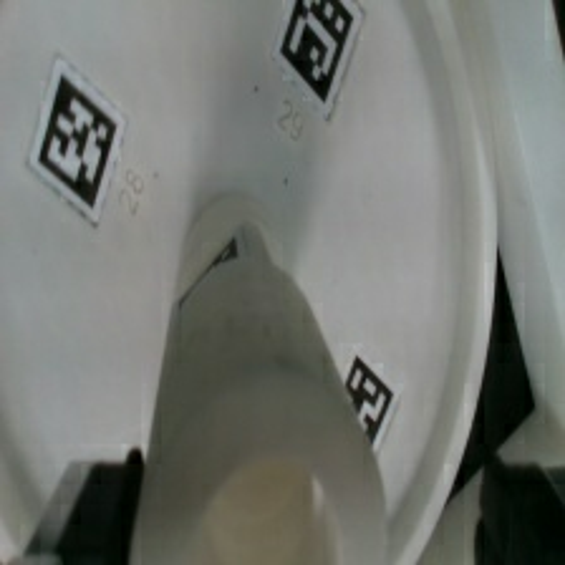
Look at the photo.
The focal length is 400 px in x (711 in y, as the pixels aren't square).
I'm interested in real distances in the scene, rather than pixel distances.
1. Now find how far the point at (185, 175) is from the point at (419, 266). Tell me briefly.
Around 10 centimeters, point to point.
2. Does the point at (495, 288) appear closer to the camera than the point at (185, 175) in this picture? Reply YES or NO.
NO
3. What's the distance from my viewpoint to the point at (419, 266)? Tell me briefly.
17 centimeters, roughly.
4. distance camera the point at (422, 366)
Tell me briefly.
About 17 centimeters from the camera.
5. Give the depth of the point at (399, 256) relative to the camera. Tell me briefly.
16 centimeters or so.
6. Quick one: depth of the point at (389, 66)? Tell me briefly.
15 centimeters from the camera.
7. Measure the straight-line distance from the point at (495, 288) to the point at (483, 182). Tell me briefly.
4 centimeters
